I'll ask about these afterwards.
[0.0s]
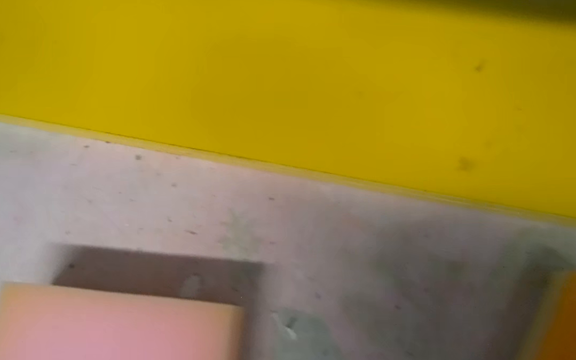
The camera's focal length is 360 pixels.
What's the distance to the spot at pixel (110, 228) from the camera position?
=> 18.9cm
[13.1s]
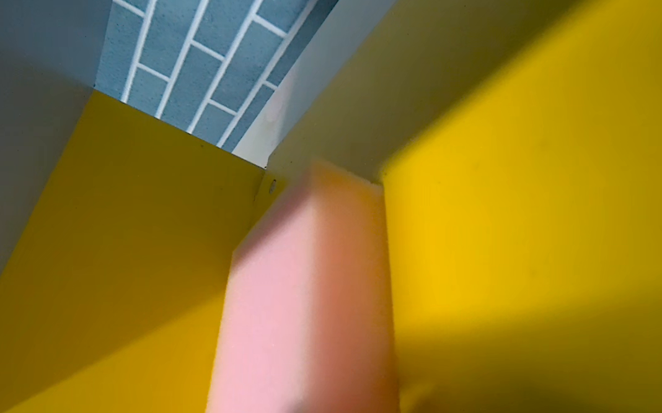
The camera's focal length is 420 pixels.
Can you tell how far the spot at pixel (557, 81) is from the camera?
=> 10.6cm
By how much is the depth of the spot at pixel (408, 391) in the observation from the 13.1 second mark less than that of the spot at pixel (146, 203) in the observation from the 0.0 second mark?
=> 7.9cm
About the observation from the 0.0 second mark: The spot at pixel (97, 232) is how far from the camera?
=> 18.9cm
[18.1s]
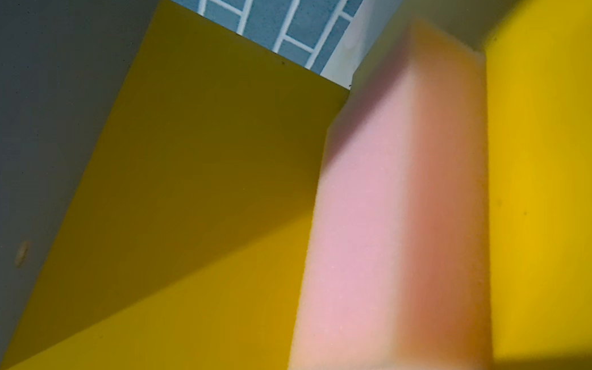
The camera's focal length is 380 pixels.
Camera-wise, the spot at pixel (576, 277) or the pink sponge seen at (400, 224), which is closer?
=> the spot at pixel (576, 277)
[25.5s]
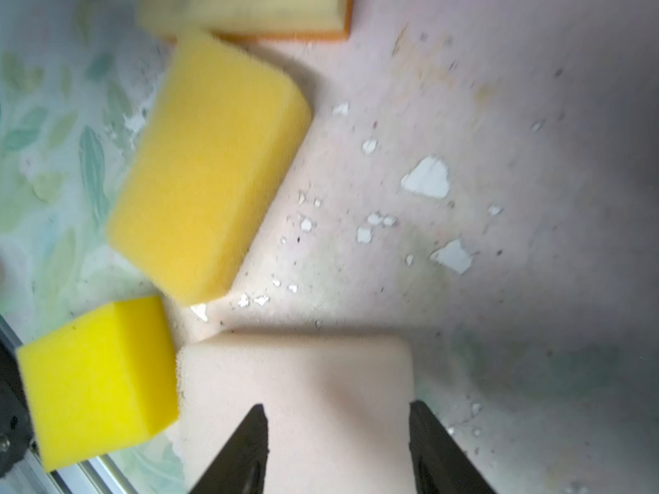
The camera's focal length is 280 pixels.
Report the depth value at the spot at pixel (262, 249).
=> 15.2cm
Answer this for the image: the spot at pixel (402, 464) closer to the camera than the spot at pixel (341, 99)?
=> yes
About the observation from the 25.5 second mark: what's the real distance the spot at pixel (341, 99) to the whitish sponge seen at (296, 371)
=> 12.3cm
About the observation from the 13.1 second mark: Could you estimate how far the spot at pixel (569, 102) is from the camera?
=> 10.1cm
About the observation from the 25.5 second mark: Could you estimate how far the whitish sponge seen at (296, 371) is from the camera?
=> 12.0cm
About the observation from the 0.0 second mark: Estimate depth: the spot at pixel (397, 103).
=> 18.5cm
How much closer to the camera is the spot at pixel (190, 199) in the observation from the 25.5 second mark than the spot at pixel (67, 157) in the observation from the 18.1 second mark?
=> 4.7cm
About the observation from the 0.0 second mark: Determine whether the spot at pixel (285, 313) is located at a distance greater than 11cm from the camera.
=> yes
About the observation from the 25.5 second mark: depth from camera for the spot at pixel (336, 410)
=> 11.6cm
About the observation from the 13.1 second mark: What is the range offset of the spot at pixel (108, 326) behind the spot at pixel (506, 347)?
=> 11.2cm
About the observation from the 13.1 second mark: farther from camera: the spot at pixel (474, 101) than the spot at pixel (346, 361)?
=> yes
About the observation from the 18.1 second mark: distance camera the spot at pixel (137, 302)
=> 18.9cm
